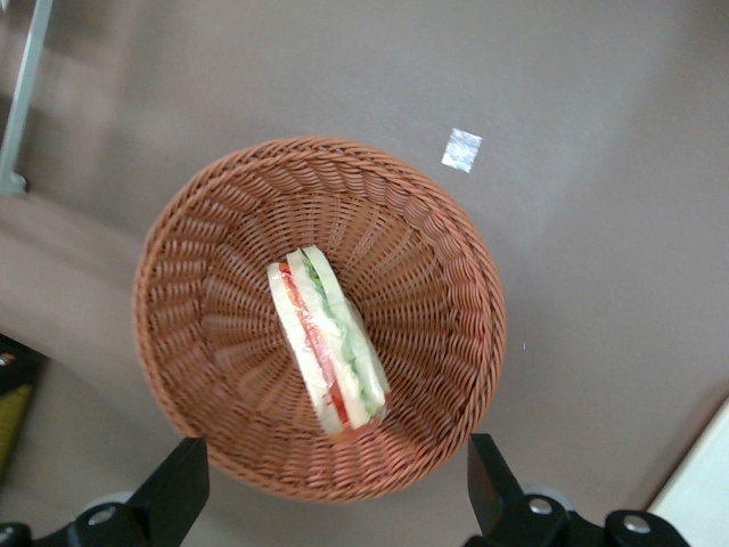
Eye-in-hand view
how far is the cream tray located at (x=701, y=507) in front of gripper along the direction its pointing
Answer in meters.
0.203 m

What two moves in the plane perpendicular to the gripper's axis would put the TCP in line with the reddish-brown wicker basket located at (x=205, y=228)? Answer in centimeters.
Left by 11.9 cm, then up by 6.1 cm

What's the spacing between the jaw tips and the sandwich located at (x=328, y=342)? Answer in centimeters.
13.9 cm

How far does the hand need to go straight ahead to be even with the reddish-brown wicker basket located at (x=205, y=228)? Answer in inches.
8.2 in

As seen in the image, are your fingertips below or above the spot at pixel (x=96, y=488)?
Above

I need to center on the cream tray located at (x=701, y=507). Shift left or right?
Right

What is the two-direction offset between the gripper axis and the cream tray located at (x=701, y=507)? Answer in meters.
Right by 0.313 m, then down by 0.189 m

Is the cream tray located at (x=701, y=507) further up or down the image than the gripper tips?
Down

